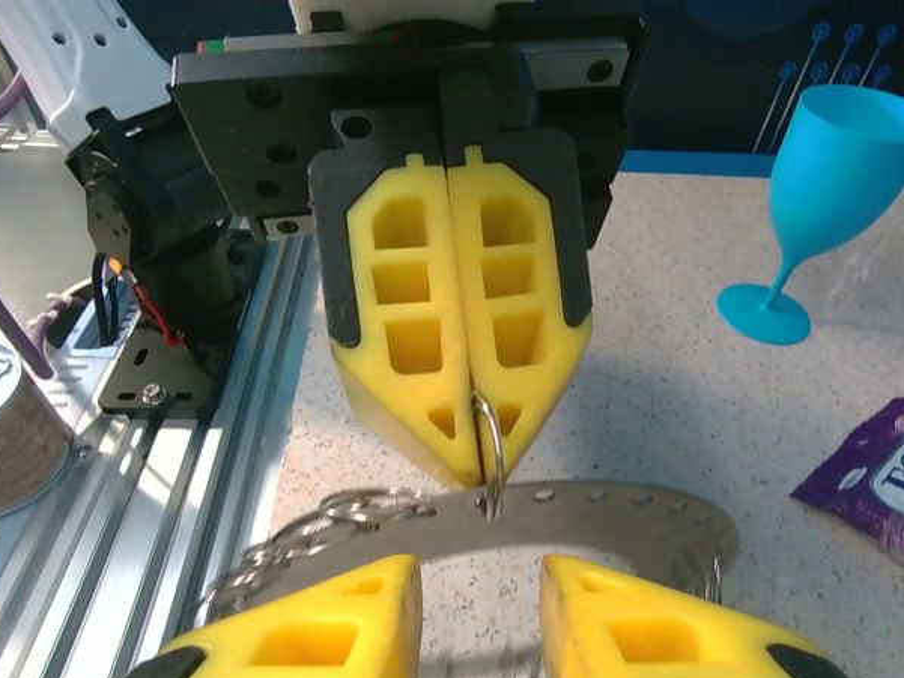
Determine the axial distance between the fingertips and the purple snack packet.
0.211 m
Relative to the TCP, is the purple snack packet off to the right? (Y/N)
Y
